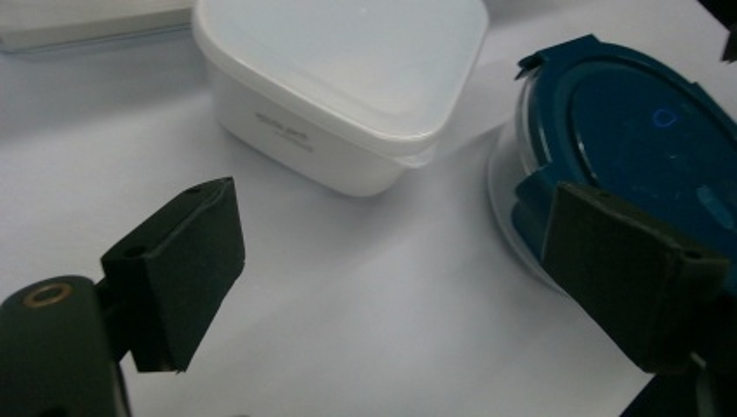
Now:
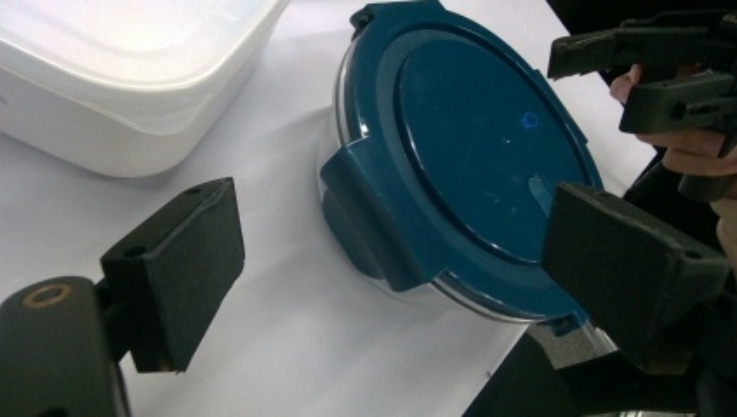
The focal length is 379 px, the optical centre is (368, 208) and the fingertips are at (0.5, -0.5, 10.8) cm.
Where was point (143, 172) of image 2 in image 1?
[371, 192]
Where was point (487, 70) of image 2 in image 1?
[646, 91]
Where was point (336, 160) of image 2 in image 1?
[530, 182]
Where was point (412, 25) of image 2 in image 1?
[575, 61]
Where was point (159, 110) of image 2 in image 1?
[413, 151]
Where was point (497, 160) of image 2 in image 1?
[664, 174]
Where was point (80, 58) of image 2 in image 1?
[371, 122]
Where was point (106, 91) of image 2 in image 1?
[385, 141]
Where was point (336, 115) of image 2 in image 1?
[520, 144]
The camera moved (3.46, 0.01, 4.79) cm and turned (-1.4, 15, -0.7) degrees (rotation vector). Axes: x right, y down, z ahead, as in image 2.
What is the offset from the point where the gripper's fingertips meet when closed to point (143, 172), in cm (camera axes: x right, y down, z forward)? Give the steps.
Match in image 1: (371, 192)
Lens distortion: small
With the camera's turn undone = (371, 192) rotated by (1.4, -15, 0.7) degrees = (270, 181)
Parallax in x = 270 - 143 = 127 px
Pixels from centre = 270 - 368 = -98 px
Depth = (focal length * move right - pixels from centre * move ahead) / parallax = (379 * 3.46 - (-98) * 4.79) / 127 = (1311.34 - (-469.42)) / 127 = 1780.76 / 127 = 14.0 cm
Right of the camera = (x - centre x) * depth / focal length = (143 - 368) * 14.0 / 379 = -8.3 cm
Down from the camera = (y - centre y) * depth / focal length = (172 - 208) * 14.0 / 379 = -1.3 cm
From the fingertips = (right, down, depth) - fingertips = (-8.3, -1.3, 14.0) - (0.5, -0.5, 10.8) = (-8.8, -0.8, 3.2) cm
Is that point where the fingertips would close? no
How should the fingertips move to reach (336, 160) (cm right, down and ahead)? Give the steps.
Match in image 1: (530, 182)
Lens distortion: small
With the camera's turn undone = (530, 182) rotated by (1.4, -15, 0.7) degrees = (423, 176)
Parallax in x = 423 - 336 = 87 px
Pixels from centre = 423 - 368 = 55 px
Depth = (focal length * move right - pixels from centre * move ahead) / parallax = (379 * 3.46 - 55 * 4.79) / 87 = (1311.34 - 263.45) / 87 = 1047.89 / 87 = 12.0 cm
Right of the camera = (x - centre x) * depth / focal length = (336 - 368) * 12.0 / 379 = -1.0 cm
Down from the camera = (y - centre y) * depth / focal length = (160 - 208) * 12.0 / 379 = -1.5 cm
From the fingertips = (right, down, depth) - fingertips = (-1.0, -1.5, 12.0) - (0.5, -0.5, 10.8) = (-1.5, -1.0, 1.2) cm
Is that point where the fingertips would close? no
